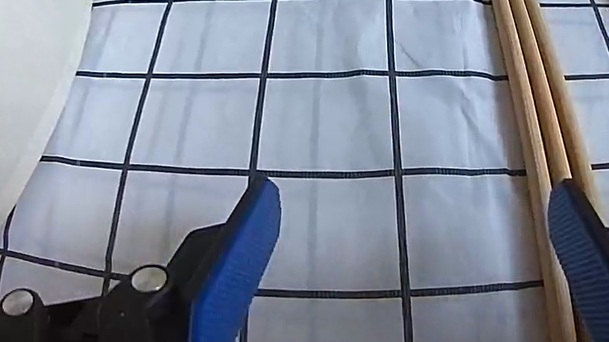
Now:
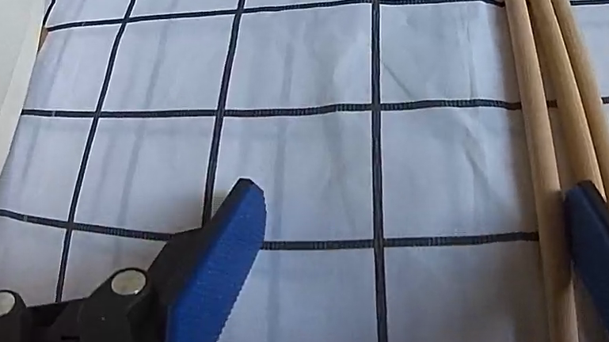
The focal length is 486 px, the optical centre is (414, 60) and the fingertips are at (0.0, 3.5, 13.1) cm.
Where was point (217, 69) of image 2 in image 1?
[259, 41]
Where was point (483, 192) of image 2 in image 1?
[475, 139]
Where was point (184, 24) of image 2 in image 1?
[226, 5]
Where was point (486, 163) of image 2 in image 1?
[478, 118]
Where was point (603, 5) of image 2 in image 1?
[565, 8]
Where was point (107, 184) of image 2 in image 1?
[161, 135]
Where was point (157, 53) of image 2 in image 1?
[203, 27]
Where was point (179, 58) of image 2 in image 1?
[224, 32]
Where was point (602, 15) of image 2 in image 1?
[565, 15]
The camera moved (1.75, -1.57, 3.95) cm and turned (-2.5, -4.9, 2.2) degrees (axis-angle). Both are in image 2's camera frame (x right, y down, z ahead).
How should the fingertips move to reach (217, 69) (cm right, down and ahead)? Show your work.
In image 1: (259, 41)
Lens distortion: small
Without the rotation = (259, 41) rotated by (2.5, 4.9, -2.2) degrees = (302, 25)
Disparity in x = 302 − 217 = 85 px
Pixels from centre = 302 − 414 = -112 px
Depth = (focal length × move right − pixels from centre × move ahead) ÷ disparity = (486 × 1.75 − (-112) × 3.95) ÷ 85 = (850.5 − (-442.4)) ÷ 85 = 1292.9 ÷ 85 = 15.2 cm
Right of the camera ≈ -6.6 cm
Down from the camera ≈ 0.3 cm
From the fingertips = (right, down, depth) − fingertips = (-6.6, 0.3, 15.2) − (0.0, 3.5, 13.1) = (-6.6, -3.2, 2.1) cm
Would closing now pinch that exact spot? no
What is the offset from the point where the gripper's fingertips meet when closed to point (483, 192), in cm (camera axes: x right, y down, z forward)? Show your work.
In image 1: (475, 139)
Lens distortion: small
Without the rotation = (475, 139) rotated by (2.5, 4.9, -2.2) degrees = (520, 115)
Disparity in y = 115 − 192 = -77 px
Pixels from centre = 115 − 60 = 55 px
Depth = (focal length × move down − pixels from centre × move ahead) ÷ disparity = (486 × (-1.57) − 55 × 3.95) ÷ (-77) = (-763.02 − 217.25) ÷ (-77) = -980.27 ÷ (-77) = 12.7 cm
Right of the camera ≈ 1.9 cm
Down from the camera ≈ 3.6 cm
From the fingertips = (right, down, depth) − fingertips = (1.9, 3.6, 12.7) − (0.0, 3.5, 13.1) = (1.9, 0.1, -0.4) cm
Would closing now pinch that exact spot? yes
